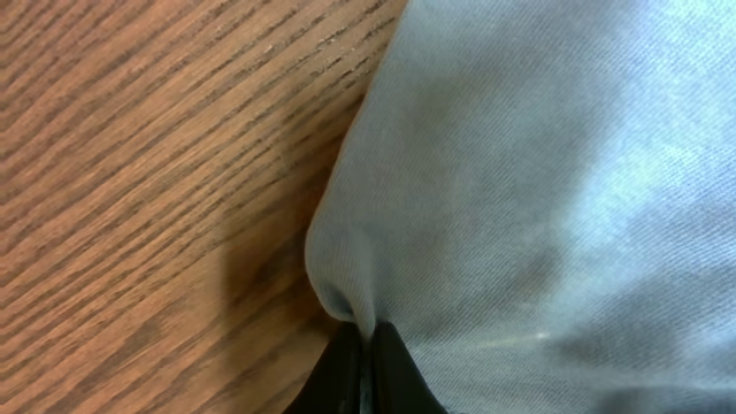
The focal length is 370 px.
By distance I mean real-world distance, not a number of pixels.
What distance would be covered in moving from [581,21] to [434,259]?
0.060 metres

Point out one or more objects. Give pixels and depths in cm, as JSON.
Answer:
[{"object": "light blue T-shirt", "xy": [552, 173], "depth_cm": 8.3}]

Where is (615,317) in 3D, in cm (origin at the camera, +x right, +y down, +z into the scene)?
(6.0, 2.7, 8.9)

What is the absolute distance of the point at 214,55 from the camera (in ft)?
0.271

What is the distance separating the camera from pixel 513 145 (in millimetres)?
83

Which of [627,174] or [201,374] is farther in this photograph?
[201,374]

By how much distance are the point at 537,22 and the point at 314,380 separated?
0.270ft

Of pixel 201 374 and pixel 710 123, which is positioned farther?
pixel 201 374

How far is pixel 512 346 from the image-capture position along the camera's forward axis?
0.306ft

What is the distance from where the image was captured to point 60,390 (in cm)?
10.5

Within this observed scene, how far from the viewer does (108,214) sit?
0.092 meters

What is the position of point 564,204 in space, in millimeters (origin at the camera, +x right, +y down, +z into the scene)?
(45, 0, 84)

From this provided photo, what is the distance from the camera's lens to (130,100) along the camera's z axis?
86 mm

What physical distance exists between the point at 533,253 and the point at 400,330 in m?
0.037

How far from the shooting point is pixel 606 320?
0.292 ft

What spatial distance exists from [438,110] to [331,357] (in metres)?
0.056

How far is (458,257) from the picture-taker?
0.293 ft
